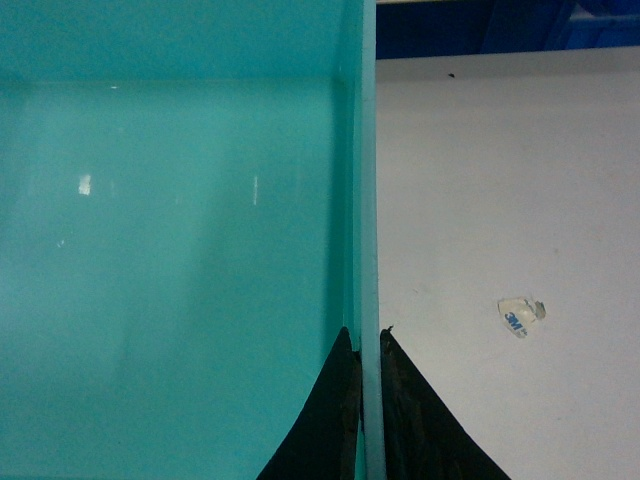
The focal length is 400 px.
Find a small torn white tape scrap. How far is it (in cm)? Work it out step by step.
Pixel: (520, 315)
Endpoints: (509, 298), (533, 324)
Apparent size = √((533 - 509)² + (324 - 298)²) = 35 px
Real size ≈ 2.2 cm
Depth = focal length × real size / apparent size = 400 × 2.2 / 35 = 25.1 cm
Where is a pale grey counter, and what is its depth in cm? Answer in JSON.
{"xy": [500, 179], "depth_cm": 31.6}
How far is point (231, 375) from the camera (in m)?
0.183
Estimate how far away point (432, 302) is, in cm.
27.0
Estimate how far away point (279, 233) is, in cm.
20.4
